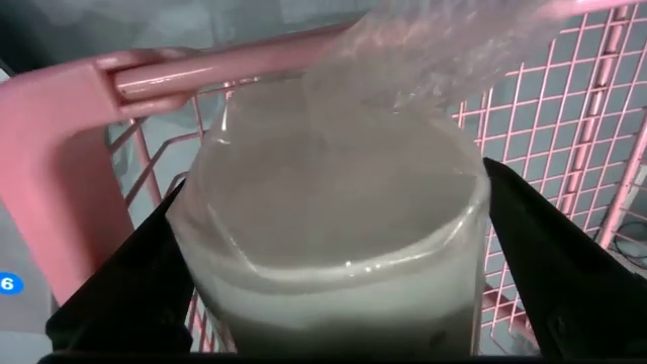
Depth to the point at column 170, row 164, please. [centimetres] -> 77.1 centimeters
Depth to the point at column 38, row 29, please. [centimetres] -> 62.7 centimeters
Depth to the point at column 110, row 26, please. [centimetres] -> 64.3 centimeters
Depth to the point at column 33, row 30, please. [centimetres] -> 62.6 centimeters
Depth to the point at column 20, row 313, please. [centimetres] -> 63.6 centimeters
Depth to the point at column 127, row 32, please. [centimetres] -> 65.2 centimeters
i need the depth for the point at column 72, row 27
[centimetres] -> 63.4 centimeters
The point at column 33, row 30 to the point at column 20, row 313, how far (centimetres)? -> 54.6 centimeters
